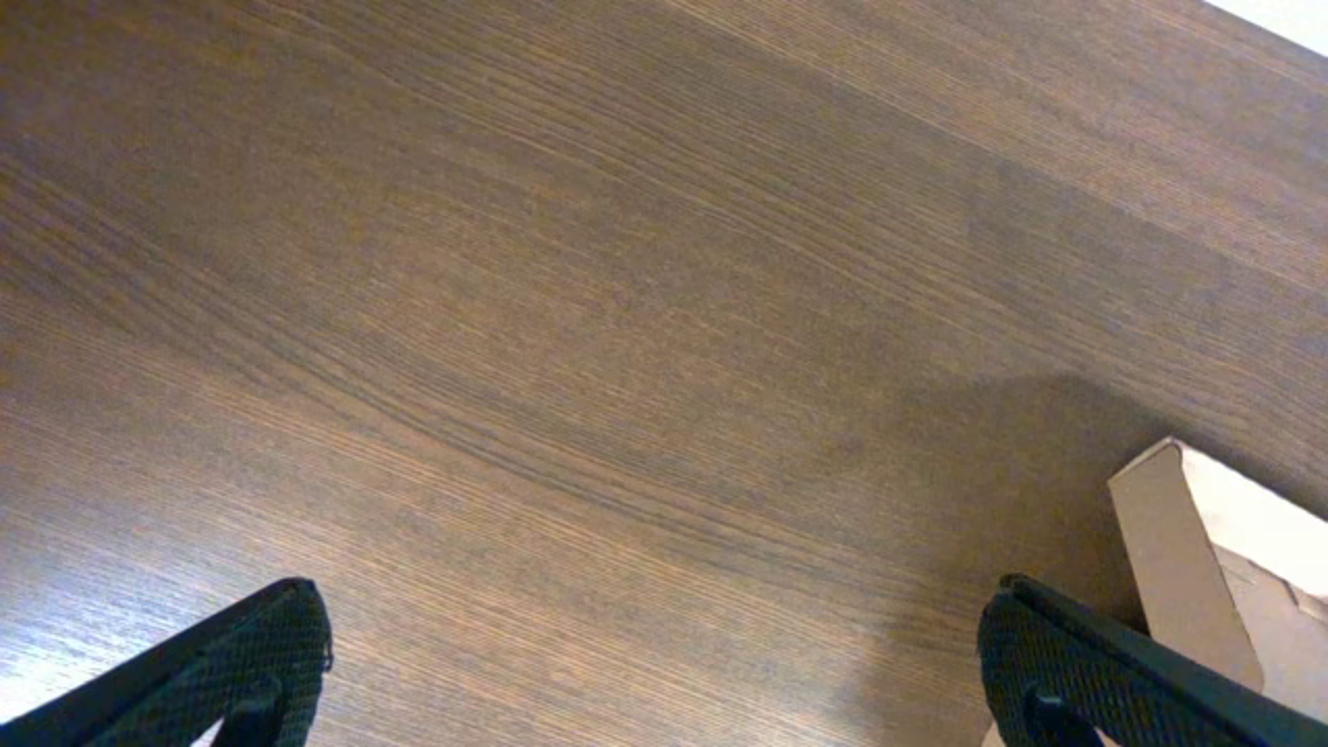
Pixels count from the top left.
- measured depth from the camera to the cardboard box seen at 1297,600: 373 millimetres
